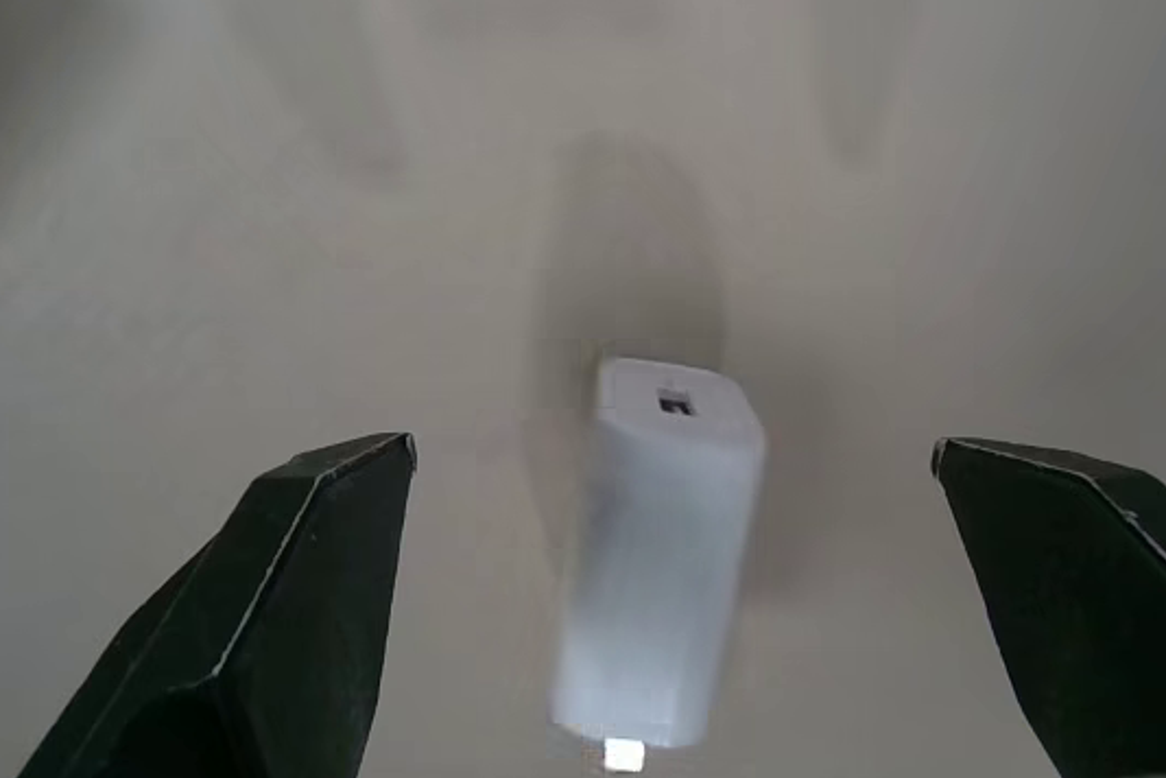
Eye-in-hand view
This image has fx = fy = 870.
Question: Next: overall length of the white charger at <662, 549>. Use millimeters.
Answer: 55 millimeters end to end.

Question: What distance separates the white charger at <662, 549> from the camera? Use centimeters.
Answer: Close to 11.7 centimeters.

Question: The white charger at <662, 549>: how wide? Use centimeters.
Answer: It measures about 2.3 centimeters.

